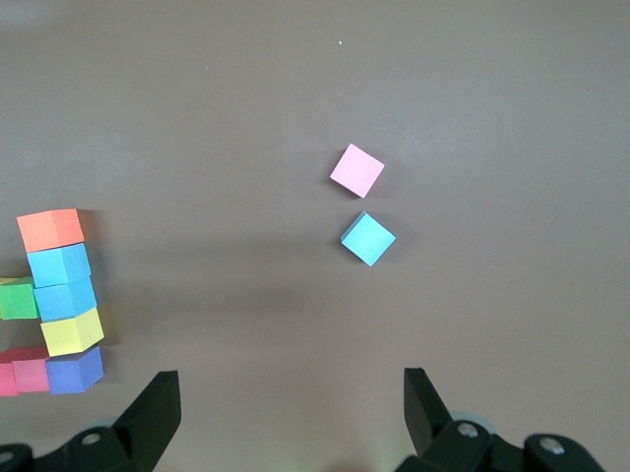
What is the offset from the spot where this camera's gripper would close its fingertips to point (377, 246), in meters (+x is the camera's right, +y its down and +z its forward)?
(0.103, -0.046, 0.424)

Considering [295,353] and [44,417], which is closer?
[295,353]

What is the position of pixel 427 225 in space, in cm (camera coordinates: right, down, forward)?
(18.4, -2.0, 63.7)

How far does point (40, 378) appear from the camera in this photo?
0.652 m

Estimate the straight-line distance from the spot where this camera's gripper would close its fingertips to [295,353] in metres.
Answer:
0.543

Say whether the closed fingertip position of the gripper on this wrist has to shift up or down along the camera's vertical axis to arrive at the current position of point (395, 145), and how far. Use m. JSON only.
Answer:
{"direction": "up", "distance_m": 0.211}

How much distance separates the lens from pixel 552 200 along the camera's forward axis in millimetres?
619

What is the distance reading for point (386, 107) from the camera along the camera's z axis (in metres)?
0.613

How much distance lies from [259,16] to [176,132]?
230mm

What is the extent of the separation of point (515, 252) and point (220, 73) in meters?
0.572

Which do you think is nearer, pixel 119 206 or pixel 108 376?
pixel 119 206

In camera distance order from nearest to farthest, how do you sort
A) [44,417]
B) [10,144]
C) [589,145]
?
[589,145] → [10,144] → [44,417]

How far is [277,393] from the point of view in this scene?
69.9 centimetres

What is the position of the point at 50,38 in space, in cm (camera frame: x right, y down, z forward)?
(-44.4, -33.1, 62.8)

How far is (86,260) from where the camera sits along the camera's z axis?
26.49 inches

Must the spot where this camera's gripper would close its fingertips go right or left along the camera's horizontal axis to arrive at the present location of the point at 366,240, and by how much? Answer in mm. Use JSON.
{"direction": "right", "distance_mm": 86}

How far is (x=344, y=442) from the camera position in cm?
70.6

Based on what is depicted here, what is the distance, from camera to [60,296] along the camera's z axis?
0.624 m

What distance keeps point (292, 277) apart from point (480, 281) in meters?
0.321

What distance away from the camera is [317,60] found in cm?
60.8

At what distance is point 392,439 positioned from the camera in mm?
699

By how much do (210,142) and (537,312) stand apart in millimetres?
628

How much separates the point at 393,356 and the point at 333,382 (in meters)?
0.118

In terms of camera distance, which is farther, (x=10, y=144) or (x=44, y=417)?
(x=44, y=417)

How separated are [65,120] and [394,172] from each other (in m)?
0.566

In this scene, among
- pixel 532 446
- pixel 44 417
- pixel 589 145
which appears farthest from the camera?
pixel 44 417

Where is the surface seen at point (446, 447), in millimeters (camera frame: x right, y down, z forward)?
(35, 57, 101)
